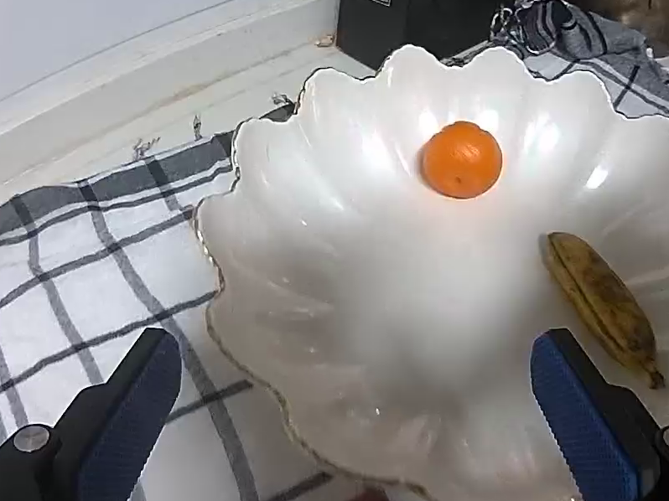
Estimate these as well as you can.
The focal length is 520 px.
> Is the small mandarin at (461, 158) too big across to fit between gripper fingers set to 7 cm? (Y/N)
N
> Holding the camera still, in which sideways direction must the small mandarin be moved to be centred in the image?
left
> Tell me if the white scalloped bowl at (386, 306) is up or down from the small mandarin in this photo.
down
